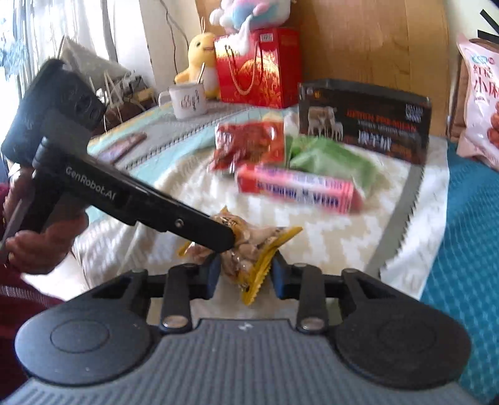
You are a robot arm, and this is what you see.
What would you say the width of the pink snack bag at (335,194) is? ~2.8 centimetres
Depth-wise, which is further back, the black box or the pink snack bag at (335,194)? the black box
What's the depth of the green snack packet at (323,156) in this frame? ~23.0 centimetres
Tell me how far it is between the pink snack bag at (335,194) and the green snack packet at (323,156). ~5.3 centimetres
